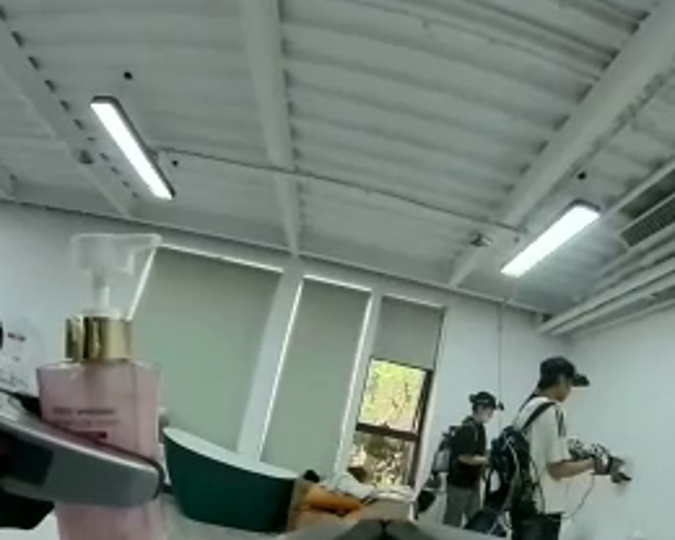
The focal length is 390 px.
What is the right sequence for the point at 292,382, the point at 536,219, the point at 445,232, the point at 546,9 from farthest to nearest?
1. the point at 292,382
2. the point at 445,232
3. the point at 536,219
4. the point at 546,9

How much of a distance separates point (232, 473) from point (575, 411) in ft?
10.705

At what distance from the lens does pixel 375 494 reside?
7.715 feet

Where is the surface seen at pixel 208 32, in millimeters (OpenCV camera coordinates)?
(-692, -1259, 1961)

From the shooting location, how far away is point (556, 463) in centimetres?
153.8

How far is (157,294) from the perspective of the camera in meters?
4.046

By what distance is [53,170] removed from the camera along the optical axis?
3755mm

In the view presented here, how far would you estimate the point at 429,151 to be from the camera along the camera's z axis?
8.013 ft

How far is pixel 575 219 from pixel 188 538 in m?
3.360

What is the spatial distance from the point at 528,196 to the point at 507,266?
79.8 cm

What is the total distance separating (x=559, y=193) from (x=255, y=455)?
135.13 inches

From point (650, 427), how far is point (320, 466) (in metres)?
2.956

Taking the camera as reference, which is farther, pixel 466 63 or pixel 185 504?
pixel 185 504

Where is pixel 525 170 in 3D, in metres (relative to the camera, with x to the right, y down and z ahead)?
(1.167, -0.665, 2.314)

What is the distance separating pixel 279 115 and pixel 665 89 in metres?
2.048

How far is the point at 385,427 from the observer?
376.6 cm

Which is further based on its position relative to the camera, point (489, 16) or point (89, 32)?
point (89, 32)

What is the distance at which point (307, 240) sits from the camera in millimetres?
3927

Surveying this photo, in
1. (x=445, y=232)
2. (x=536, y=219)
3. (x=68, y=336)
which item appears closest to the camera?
(x=68, y=336)

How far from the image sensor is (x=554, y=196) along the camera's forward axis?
2.423 meters

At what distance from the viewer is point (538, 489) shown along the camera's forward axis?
150.5 centimetres

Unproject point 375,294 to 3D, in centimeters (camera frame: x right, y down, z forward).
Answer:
(38.9, 25.2, 407.8)

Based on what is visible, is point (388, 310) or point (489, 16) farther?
point (388, 310)
